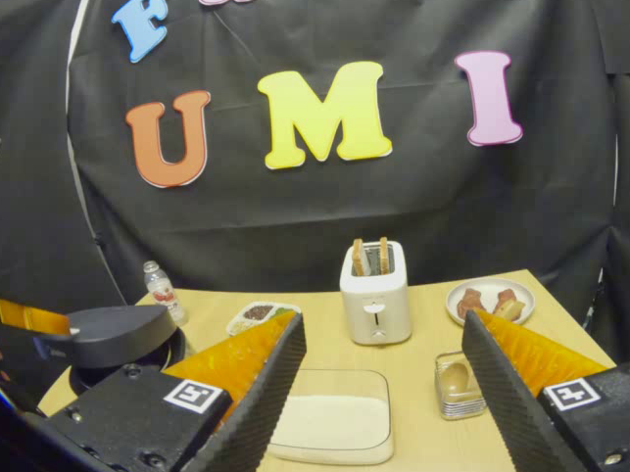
- Estimate the distance from the camera to the rice tray at (336,429).
- roughly 15.1 inches
- Estimate the distance from the camera to the chopstick holder at (457,387).
- roughly 14.5 inches
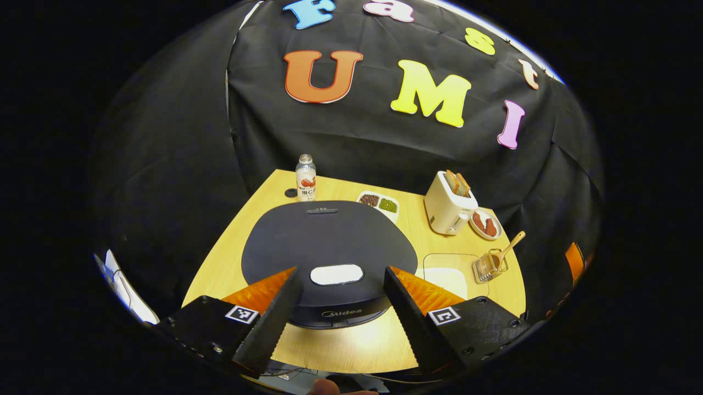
- Estimate the distance from the camera to the spot at (236,257).
- roughly 14.2 inches
- Estimate the distance from the camera to the spot at (397,161).
- roughly 28.8 inches
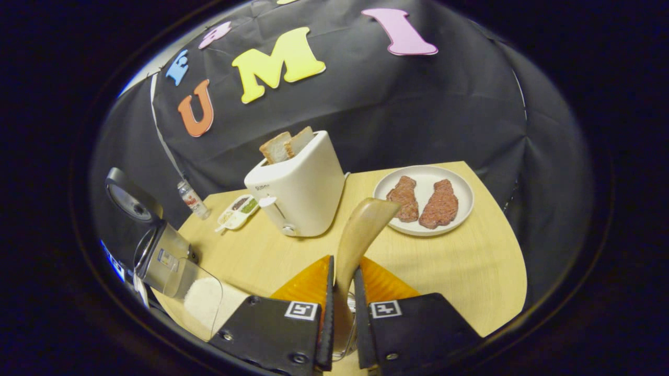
- Estimate the distance from the camera to the wooden spoon at (360,230).
- roughly 3.8 inches
- Estimate the distance from the camera to the toaster at (295,190).
- roughly 10.1 inches
